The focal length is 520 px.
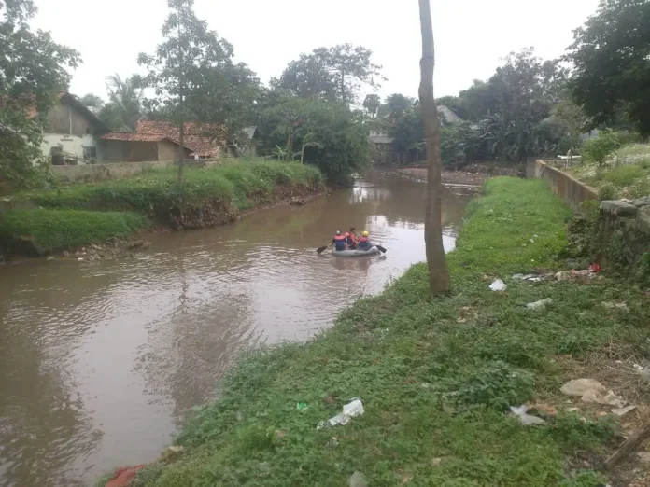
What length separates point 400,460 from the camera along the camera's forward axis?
3.94m

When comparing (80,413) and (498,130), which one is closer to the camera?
(80,413)

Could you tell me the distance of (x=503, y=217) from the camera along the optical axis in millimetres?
17922

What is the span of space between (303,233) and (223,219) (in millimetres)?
3893

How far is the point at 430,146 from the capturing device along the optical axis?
8.55m

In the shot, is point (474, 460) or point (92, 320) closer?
point (474, 460)

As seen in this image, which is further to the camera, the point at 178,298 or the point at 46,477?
the point at 178,298

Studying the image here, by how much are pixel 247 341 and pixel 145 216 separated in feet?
40.3

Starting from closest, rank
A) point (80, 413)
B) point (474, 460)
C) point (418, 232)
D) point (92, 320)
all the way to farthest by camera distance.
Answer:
1. point (474, 460)
2. point (80, 413)
3. point (92, 320)
4. point (418, 232)

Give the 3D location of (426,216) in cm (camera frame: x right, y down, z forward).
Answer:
(174, -46, 902)

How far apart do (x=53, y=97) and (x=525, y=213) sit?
1546cm

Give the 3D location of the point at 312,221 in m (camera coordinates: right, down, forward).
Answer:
(-0.60, -1.05, 25.17)

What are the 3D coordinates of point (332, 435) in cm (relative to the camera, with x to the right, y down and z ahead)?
(7, 163, 445)

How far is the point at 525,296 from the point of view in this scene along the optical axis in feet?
26.2

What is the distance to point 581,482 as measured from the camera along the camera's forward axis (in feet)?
11.2

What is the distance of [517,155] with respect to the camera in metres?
45.6

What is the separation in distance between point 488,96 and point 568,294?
48503mm

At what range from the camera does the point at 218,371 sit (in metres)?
8.19

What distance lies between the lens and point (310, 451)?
412cm

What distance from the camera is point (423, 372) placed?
552 centimetres

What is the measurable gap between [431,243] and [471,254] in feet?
13.3

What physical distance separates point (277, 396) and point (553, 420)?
2.78m

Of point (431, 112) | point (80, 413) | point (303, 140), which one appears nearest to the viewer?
point (80, 413)
